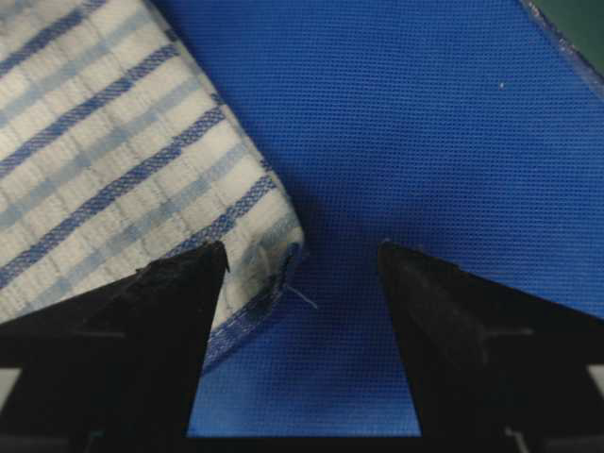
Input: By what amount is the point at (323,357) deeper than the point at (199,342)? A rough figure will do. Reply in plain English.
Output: Measured from the camera, the point at (323,357) sits behind the point at (199,342) by 4 centimeters.
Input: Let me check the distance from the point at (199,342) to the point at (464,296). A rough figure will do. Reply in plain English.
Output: A straight line from the point at (199,342) to the point at (464,296) would be 6 centimeters long.
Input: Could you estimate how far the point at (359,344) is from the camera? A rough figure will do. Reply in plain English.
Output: The photo places the point at (359,344) at a depth of 18 centimeters.
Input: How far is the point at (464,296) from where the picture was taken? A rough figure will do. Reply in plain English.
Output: The camera depth at the point at (464,296) is 11 centimeters.
